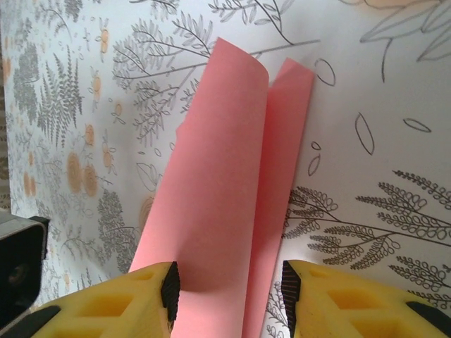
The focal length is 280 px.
(1) You're looking through the wrist camera. How would you move to aim straight at the pink paper near (289, 95)? Roughly is fine. Reply in plain English.
Solution: 2 centimeters to the right and 5 centimeters up in the tool frame.
(2) In gripper-forward terms, how far away is the pink paper near (289, 95) from the tips? Roughly is fine. Tell me briefly.
Solution: Approx. 3 centimeters.
